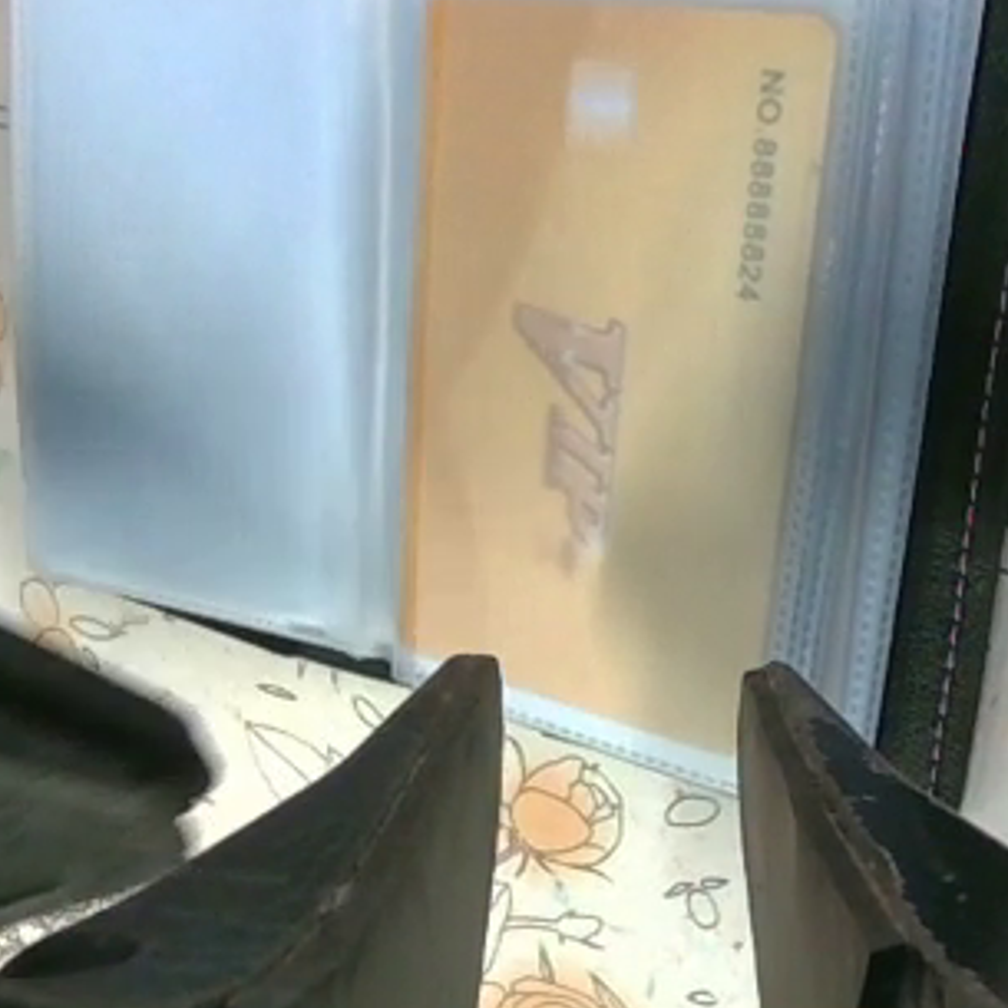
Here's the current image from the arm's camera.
Q1. Estimate the physical length of the gold card @ x=626, y=114 from the picture. In mm, please. A rough figure will do. Don't use digits.
A1. Eighty-five millimetres.

